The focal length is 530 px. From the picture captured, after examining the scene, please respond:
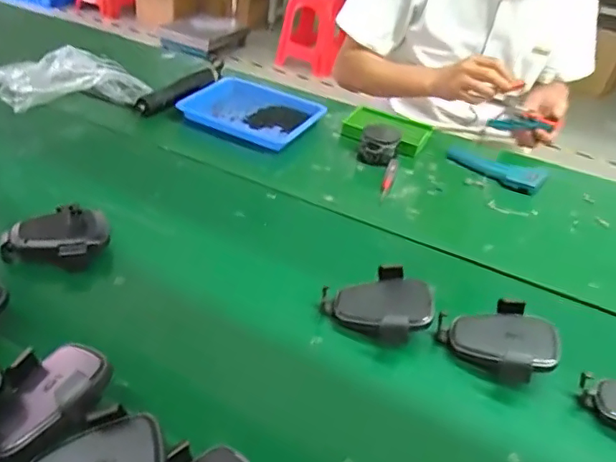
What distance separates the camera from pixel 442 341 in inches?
22.55

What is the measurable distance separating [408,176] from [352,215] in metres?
0.15

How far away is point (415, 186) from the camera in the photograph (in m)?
0.83

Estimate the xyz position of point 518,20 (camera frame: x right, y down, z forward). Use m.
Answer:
(0.423, -0.423, 1.095)

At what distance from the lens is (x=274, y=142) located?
883 millimetres

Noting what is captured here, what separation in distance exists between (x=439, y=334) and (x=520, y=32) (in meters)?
0.80

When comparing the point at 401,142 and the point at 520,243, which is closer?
the point at 520,243

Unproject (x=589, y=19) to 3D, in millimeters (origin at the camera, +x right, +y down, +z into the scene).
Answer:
(593, -446, 1157)

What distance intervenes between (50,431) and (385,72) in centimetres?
87.8

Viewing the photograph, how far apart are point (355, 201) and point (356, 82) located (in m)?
0.42

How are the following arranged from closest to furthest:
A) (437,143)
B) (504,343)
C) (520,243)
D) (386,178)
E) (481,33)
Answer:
(504,343) → (520,243) → (386,178) → (437,143) → (481,33)

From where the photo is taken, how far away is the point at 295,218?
0.73 metres

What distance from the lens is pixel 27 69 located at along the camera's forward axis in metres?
0.91

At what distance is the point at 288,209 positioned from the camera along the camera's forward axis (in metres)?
0.75

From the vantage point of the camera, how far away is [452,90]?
972mm

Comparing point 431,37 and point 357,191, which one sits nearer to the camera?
point 357,191

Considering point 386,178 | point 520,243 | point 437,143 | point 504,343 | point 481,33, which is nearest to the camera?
point 504,343

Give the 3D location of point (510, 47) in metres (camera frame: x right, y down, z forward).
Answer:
(0.415, -0.375, 1.115)

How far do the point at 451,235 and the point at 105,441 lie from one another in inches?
20.31

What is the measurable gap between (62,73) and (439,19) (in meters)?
0.73

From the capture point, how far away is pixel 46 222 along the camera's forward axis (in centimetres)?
61.5

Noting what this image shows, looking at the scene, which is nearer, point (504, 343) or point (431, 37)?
point (504, 343)

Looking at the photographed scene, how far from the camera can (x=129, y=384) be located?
480 mm
